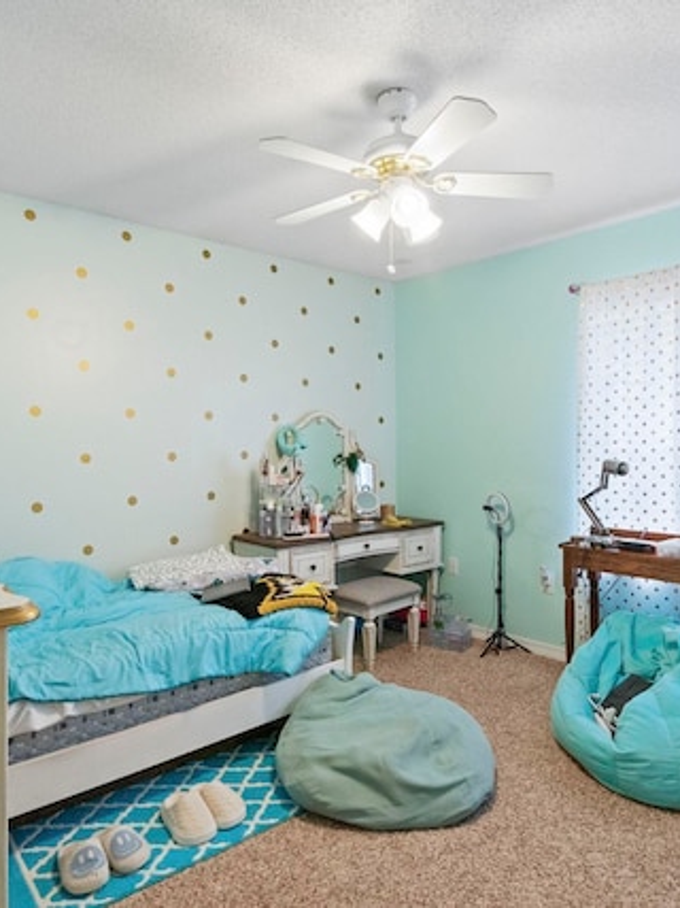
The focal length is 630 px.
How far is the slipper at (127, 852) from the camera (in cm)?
189.6
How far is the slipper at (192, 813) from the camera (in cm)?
204.9
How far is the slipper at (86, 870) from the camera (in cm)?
180.7
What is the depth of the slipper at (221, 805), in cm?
214.7
